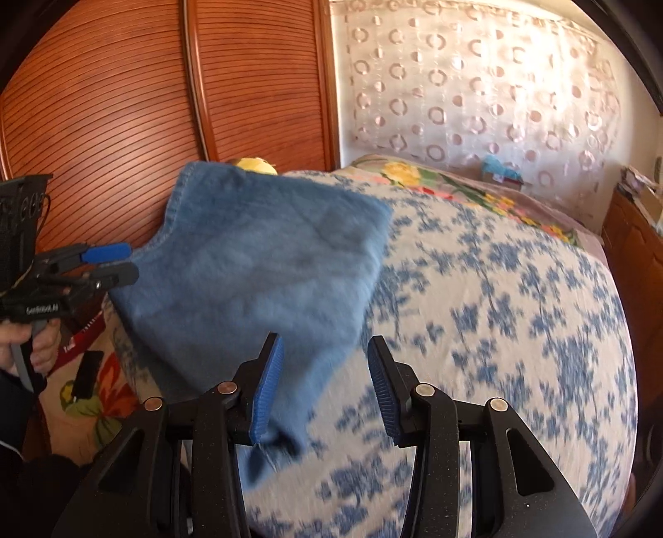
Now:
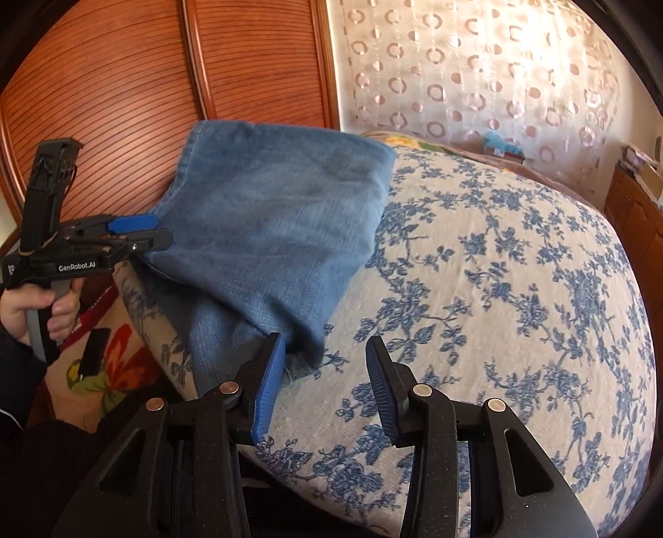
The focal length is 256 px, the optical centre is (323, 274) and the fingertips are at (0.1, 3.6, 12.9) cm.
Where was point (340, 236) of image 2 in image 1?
[327, 323]
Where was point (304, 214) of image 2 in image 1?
[291, 295]
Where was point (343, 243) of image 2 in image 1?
[329, 331]
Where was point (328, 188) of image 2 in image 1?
[319, 259]
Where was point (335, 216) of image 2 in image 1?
[323, 299]
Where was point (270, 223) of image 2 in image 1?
[256, 303]
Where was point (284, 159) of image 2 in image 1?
[275, 215]
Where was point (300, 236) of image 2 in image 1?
[286, 321]
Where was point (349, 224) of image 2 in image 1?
[337, 309]
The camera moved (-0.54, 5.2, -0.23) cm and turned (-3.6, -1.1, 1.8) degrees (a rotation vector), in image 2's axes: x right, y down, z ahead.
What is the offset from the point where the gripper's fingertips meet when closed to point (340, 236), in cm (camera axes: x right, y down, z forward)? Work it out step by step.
In image 1: (327, 323)
Lens distortion: small
With the camera's turn undone = (327, 323) rotated by (3.6, 1.1, -1.8) degrees = (333, 306)
Disparity in y = 306 - 236 = 70 px
Pixels from centre = 306 - 274 = 32 px
Depth = (focal length * move down - pixels from centre * move ahead) / disparity = (256 * 5.2 - 32 * (-0.23)) / 70 = (1331.2 - (-7.36)) / 70 = 1338.56 / 70 = 19.1 cm
Right of the camera = (x - centre x) * depth / focal length = (340 - 323) * 19.1 / 256 = 1.3 cm
Down from the camera = (y - centre y) * depth / focal length = (236 - 274) * 19.1 / 256 = -2.8 cm
Offset = (right, down, depth) - fingertips = (1.3, -2.8, 19.1) - (0.1, 3.6, 12.9) = (1.2, -6.4, 6.2) cm
Would the fingertips close on that exact spot? no
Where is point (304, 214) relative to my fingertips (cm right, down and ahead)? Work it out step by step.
In image 1: (291, 295)
Lens distortion: small
With the camera's turn undone = (291, 295) rotated by (3.6, 1.1, -1.8) degrees = (296, 280)
Disparity in y = 280 - 214 = 66 px
Pixels from centre = 280 - 274 = 6 px
Depth = (focal length * move down - pixels from centre * move ahead) / disparity = (256 * 5.2 - 6 * (-0.23)) / 66 = (1331.2 - (-1.38)) / 66 = 1332.58 / 66 = 20.2 cm
Right of the camera = (x - centre x) * depth / focal length = (304 - 323) * 20.2 / 256 = -1.5 cm
Down from the camera = (y - centre y) * depth / focal length = (214 - 274) * 20.2 / 256 = -4.7 cm
Offset = (right, down, depth) - fingertips = (-1.5, -4.7, 20.2) - (0.1, 3.6, 12.9) = (-1.6, -8.3, 7.3) cm
Would the fingertips close on that exact spot? no
